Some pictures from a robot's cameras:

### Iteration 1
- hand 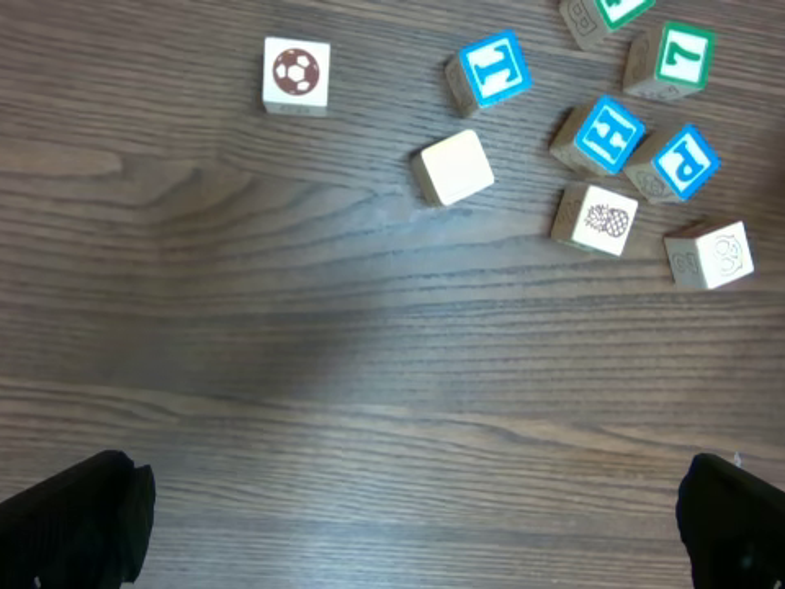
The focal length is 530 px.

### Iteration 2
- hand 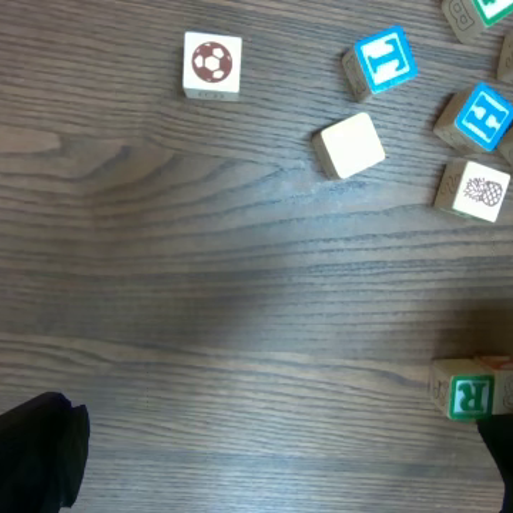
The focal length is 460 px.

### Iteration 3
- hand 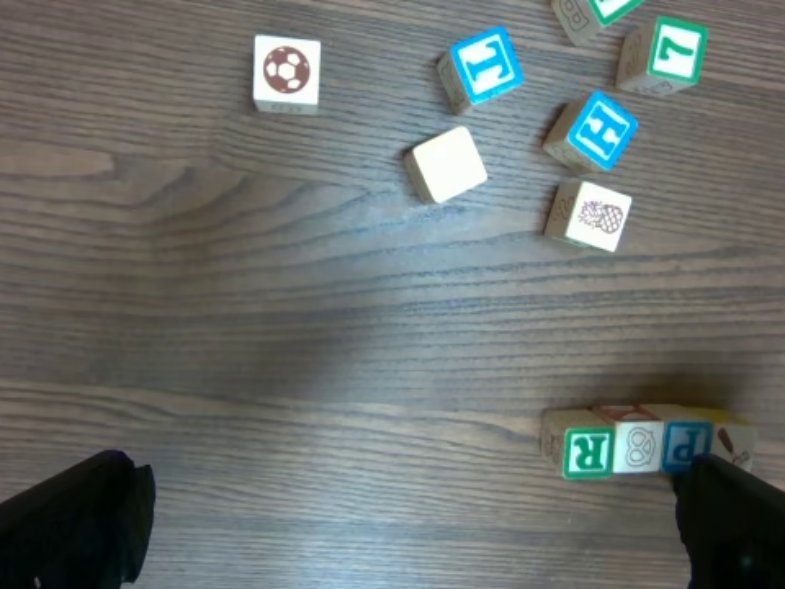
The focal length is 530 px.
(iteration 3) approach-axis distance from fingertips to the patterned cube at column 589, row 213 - 8 inches
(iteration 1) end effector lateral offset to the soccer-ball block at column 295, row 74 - 2 inches to the left
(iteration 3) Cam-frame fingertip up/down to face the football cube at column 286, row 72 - Up
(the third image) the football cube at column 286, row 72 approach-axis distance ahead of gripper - 8 inches
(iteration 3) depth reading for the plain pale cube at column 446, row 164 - 10 inches
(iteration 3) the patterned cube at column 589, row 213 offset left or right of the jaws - 4 inches to the right
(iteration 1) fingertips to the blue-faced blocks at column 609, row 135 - 9 inches
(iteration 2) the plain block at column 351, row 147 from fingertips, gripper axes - 1 inch to the right, then 1 inch up, then 8 inches forward
